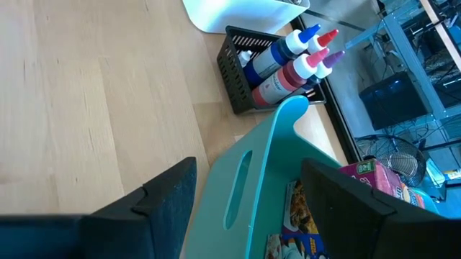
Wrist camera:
In 3D, how far are the fingertips from the small bottle at 290,76?
Options: 205 mm | 407 mm

205 mm

